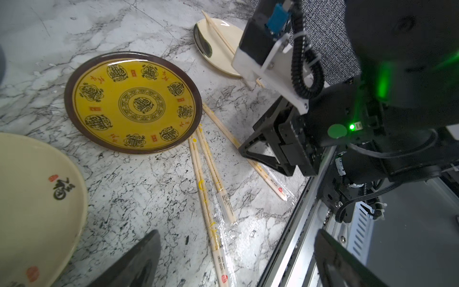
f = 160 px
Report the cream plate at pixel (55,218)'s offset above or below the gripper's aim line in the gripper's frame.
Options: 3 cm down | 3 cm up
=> 3 cm down
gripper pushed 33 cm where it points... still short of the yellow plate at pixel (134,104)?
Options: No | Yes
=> No
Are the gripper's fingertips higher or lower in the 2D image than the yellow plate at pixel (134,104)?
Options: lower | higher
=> lower
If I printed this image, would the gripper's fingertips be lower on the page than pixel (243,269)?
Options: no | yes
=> no
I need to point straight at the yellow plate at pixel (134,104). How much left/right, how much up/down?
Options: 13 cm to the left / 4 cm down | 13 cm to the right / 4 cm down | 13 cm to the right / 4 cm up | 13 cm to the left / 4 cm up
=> 13 cm to the left / 4 cm up
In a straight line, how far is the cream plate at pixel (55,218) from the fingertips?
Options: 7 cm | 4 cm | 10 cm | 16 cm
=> 16 cm
